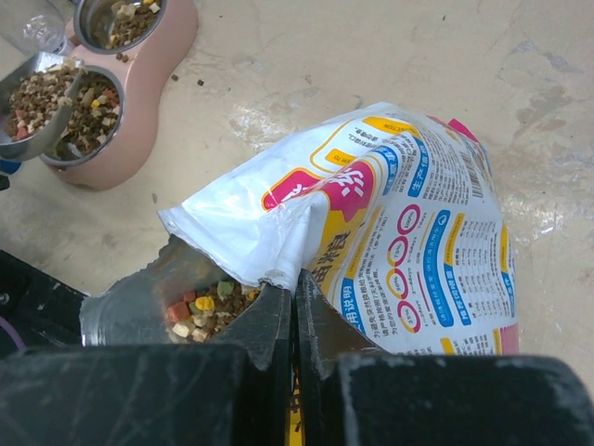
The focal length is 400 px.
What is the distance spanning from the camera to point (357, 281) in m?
0.20

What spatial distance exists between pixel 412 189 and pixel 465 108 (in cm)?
27.9

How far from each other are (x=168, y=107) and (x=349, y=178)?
42.2 cm

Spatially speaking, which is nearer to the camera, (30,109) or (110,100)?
(30,109)

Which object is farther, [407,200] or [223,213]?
[407,200]

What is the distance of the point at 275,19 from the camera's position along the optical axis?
0.53 m

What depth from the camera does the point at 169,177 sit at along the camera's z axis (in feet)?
1.65

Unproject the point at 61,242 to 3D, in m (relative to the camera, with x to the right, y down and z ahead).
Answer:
(-0.302, 0.026, 0.514)

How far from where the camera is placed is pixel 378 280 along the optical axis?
20.8cm

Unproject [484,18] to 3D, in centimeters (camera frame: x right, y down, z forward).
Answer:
(21.7, -23.7, 46.6)

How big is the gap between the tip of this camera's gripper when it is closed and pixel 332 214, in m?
0.04

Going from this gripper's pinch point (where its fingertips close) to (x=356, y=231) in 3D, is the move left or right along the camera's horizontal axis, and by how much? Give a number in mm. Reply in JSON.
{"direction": "right", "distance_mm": 29}

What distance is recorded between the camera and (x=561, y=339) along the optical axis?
37.2cm

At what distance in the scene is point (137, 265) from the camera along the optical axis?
48.5 centimetres

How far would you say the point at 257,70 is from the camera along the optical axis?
0.51 metres

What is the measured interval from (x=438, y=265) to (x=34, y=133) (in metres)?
0.39

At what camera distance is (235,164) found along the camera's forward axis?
0.49m

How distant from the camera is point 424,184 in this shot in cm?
22.6

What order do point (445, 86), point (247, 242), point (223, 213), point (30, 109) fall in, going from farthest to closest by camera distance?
point (445, 86), point (30, 109), point (223, 213), point (247, 242)

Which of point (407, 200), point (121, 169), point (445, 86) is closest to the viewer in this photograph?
point (407, 200)

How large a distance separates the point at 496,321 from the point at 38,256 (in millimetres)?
530

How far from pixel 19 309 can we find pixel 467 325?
0.52 meters

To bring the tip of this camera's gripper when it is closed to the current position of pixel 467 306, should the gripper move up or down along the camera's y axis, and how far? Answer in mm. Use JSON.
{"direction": "down", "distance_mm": 24}

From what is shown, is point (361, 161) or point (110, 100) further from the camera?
point (110, 100)

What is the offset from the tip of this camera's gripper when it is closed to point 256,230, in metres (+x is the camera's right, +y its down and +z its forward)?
(-0.015, -0.025, 0.020)

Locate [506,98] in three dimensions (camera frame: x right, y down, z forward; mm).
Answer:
(229, -136, 438)

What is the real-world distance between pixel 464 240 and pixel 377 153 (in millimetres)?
103
